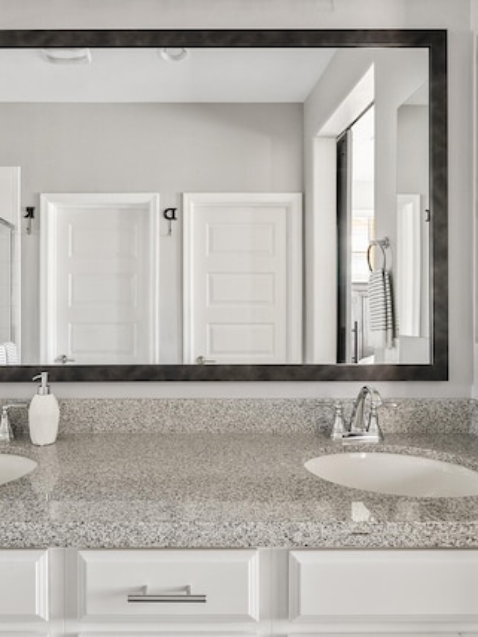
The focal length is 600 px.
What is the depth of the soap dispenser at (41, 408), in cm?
159.7
